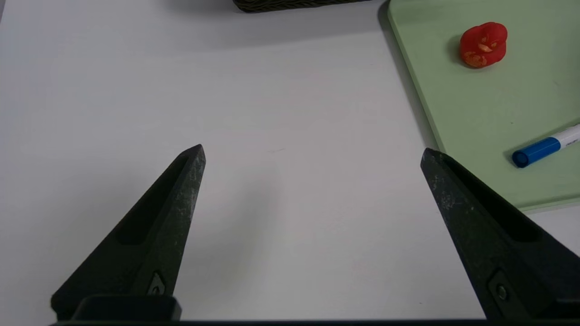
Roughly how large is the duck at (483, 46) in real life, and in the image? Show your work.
Real size ≈ 4.2 cm
Opposite edges: (483, 23), (483, 67)
Size in the image = 67 - 23 = 44 px
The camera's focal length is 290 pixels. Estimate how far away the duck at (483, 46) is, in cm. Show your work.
Distance from the camera = focal length · real size / size in the image = 290 · 4.2 / 44 = 27.7 cm
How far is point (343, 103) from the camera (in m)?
0.29
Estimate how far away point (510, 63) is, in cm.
31.8
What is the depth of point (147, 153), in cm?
26.9
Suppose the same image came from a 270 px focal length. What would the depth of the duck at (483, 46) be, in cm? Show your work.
Distance from the camera = focal length · real size / size in the image = 270 · 4.2 / 44 = 25.8 cm
